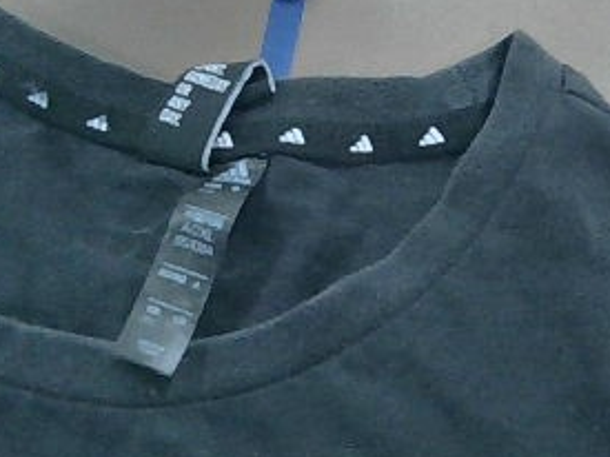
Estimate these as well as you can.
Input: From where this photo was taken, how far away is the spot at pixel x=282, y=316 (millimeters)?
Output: about 251 mm
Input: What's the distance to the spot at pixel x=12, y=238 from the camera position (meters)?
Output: about 0.273 m
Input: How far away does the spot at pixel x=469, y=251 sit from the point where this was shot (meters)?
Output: about 0.256 m
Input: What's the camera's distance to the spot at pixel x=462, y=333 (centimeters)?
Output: about 24.7 cm
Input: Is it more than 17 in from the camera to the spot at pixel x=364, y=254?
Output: nope
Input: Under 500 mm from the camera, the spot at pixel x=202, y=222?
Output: yep
